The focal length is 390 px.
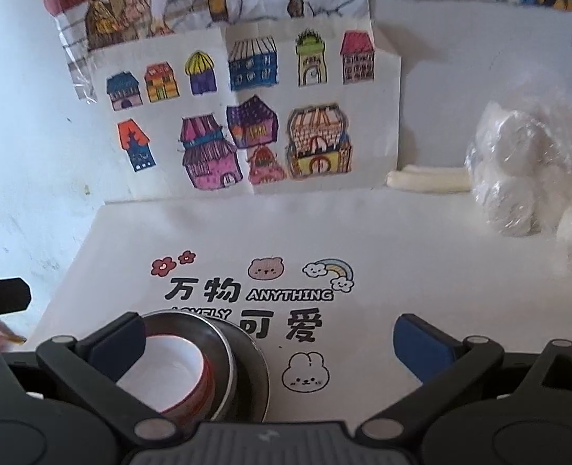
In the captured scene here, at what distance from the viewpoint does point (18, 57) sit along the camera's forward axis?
0.399m

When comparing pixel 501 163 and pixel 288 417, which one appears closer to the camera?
pixel 288 417

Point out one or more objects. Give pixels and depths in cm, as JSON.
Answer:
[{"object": "metal bowl", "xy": [225, 349], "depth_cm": 28.2}, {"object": "white bowl", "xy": [171, 369], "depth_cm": 27.6}, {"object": "metal plate", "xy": [256, 375], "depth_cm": 29.7}, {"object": "pale stick", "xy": [427, 178], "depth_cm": 46.0}]

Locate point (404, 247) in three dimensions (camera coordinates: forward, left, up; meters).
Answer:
(0.413, -0.131, -0.017)

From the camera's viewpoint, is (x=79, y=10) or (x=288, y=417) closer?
(x=288, y=417)

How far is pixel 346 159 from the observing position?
479 millimetres

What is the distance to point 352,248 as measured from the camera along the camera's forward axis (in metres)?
0.424

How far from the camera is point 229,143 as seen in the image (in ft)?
1.580

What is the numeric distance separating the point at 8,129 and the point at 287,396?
55.6 centimetres

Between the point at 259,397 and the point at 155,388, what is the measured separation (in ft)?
0.262

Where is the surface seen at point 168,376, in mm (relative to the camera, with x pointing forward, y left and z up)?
(269, 88, -109)

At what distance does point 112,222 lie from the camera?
1.729 feet

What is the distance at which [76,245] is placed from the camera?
644mm

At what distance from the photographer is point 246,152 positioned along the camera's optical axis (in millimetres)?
486

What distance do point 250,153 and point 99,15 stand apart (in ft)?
0.852

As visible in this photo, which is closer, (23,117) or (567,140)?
(567,140)

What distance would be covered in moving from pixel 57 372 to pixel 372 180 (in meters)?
0.460

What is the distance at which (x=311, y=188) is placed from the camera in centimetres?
50.7
